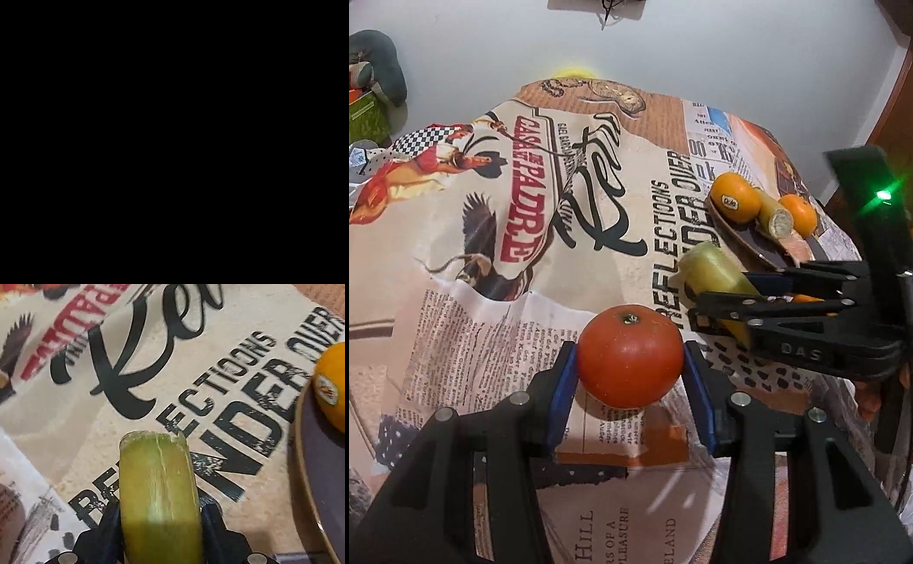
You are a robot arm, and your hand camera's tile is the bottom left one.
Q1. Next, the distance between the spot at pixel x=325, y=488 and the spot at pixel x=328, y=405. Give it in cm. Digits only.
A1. 4.9

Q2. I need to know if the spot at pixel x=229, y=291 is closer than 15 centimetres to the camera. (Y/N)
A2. N.

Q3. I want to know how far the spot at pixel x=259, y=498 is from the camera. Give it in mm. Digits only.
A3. 131

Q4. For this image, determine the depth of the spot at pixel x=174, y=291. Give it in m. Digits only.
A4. 0.211

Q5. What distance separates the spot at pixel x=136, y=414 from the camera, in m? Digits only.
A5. 0.166

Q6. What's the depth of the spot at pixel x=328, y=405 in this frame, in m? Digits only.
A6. 0.135

